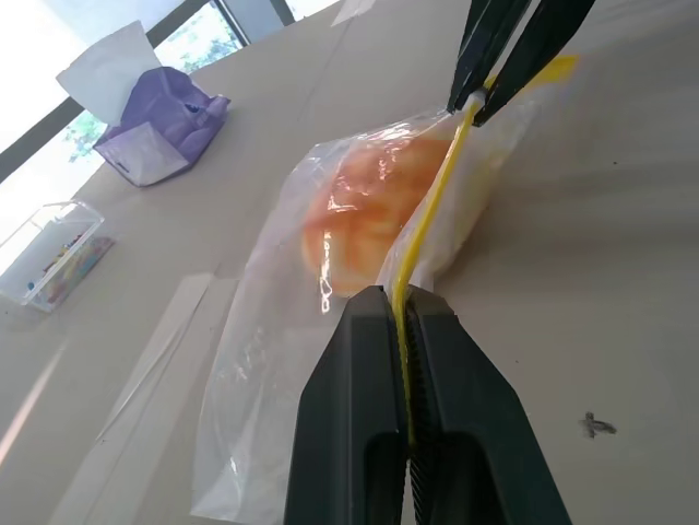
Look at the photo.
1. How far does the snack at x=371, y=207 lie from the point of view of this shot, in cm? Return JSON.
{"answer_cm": 18.7}
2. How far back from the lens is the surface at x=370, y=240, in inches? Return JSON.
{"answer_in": 7.1}
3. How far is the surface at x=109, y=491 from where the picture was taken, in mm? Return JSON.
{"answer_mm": 195}
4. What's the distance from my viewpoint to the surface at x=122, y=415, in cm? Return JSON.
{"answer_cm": 22.7}
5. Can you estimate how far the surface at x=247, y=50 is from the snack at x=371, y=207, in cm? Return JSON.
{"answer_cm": 58.8}
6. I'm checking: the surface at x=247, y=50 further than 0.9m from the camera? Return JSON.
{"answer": false}
